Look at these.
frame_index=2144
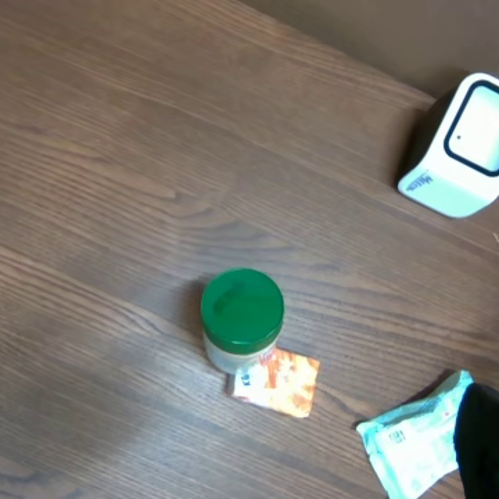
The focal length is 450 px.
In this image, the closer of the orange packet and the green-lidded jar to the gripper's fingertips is the green-lidded jar.
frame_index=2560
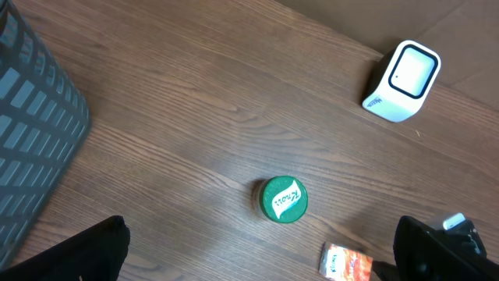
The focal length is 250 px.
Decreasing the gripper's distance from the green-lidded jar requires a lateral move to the right.
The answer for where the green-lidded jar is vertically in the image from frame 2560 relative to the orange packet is up.
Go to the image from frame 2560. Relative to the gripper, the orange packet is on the right.
